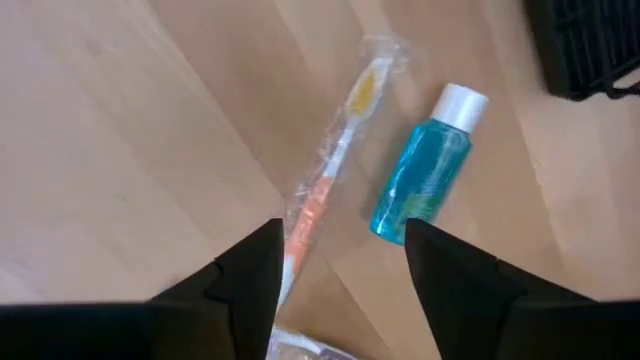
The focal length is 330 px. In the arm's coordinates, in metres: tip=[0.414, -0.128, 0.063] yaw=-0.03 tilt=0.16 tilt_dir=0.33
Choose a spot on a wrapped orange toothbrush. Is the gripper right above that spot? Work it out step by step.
Wrapped orange toothbrush: at (325, 195)
Spot straight below the gripper: (318, 171)
Error right in the image ≈ 0.004 m
Error up in the image ≈ -0.014 m
Image right, in the arm's axes = (cos(yaw), sin(yaw)) = (cos(-0.03), sin(-0.03)) = (1.000, -0.030)
Image up, in the arm's axes = (-sin(yaw), cos(yaw)) = (0.030, 1.000)
Move = error right · image right + error up · image up = 0.004 · (1.000, -0.030) + (-0.014) · (0.030, 1.000) = (0.004, -0.014) m
Goal = tip + move = (0.414, -0.128) + (0.004, -0.014) = (0.418, -0.142) m
Distance to move = √(0.004² + (-0.014)²) = 0.015 m
Lined up (within 0.02 m)? 0.015 < 0.02, so yes
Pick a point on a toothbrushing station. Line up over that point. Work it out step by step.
Toothbrushing station: at (587, 45)
Spot straight below the gripper: (318, 171)
Error right in the image ≈ 0.144 m
Error up in the image ≈ 0.066 m
Image right, in the arm's axes = (cos(yaw), sin(yaw)) = (cos(-0.03), sin(-0.03)) = (1.000, -0.030)
Image up, in the arm's axes = (-sin(yaw), cos(yaw)) = (0.030, 1.000)
Move = error right · image right + error up · image up = 0.144 · (1.000, -0.030) + 0.066 · (0.030, 1.000) = (0.146, 0.062) m
Goal = tip + move = (0.414, -0.128) + (0.146, 0.062) = (0.560, -0.066) m
Distance to move = √(0.146² + 0.062²) = 0.159 m
Lined up before the move (within 0.02 m)? 0.159 ≥ 0.02, so no
